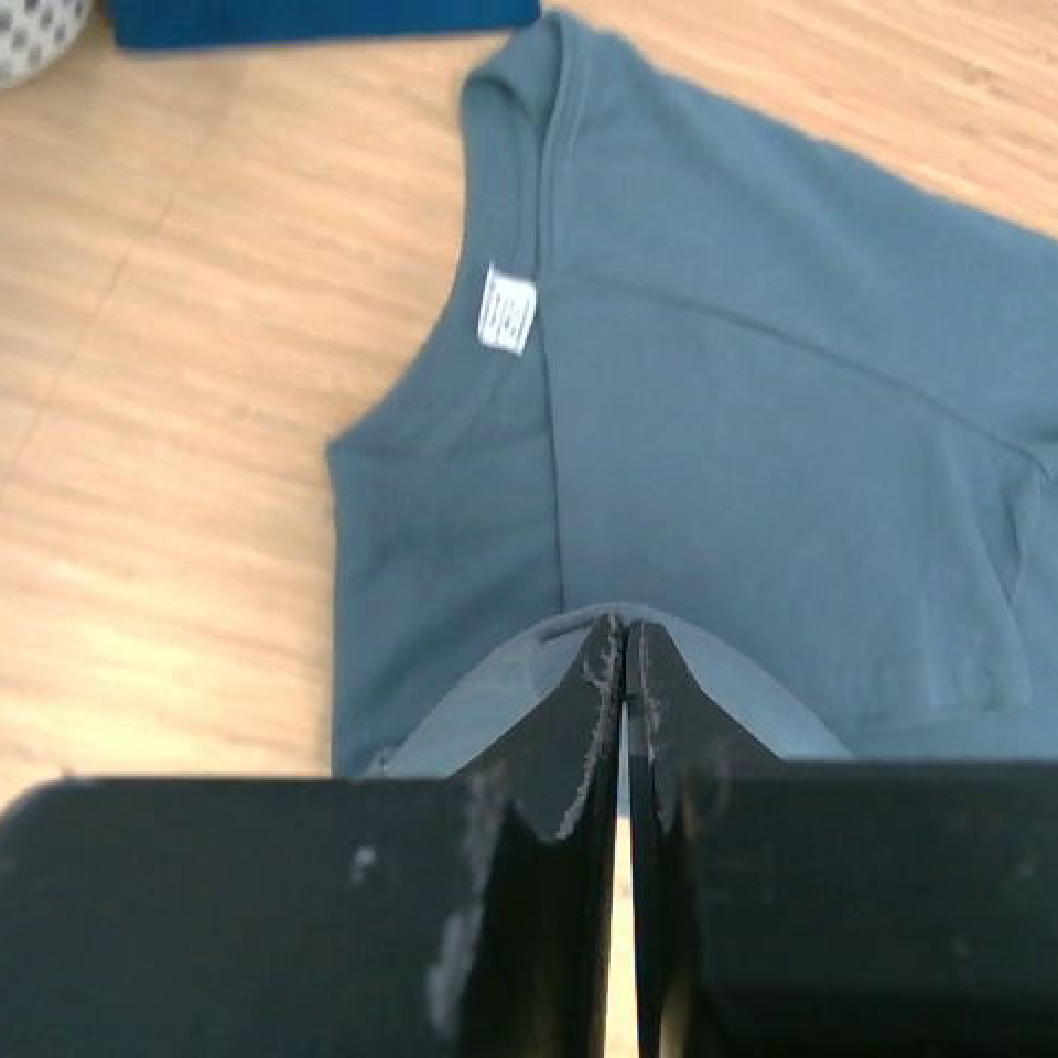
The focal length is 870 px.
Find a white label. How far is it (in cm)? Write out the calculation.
Pixel: (508, 296)
Edges: (497, 349), (515, 276)
Span in the image = √((515 - 497)² + (349 - 276)²) = 75 px
Actual span ≈ 3.0 cm
Depth = focal length × actual span / span in the image = 870 × 3.0 / 75 = 34.8 cm
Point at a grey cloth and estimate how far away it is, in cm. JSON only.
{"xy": [1012, 501], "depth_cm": 37.8}
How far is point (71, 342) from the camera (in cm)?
30.6
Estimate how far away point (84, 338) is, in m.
0.307
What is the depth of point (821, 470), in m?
0.362
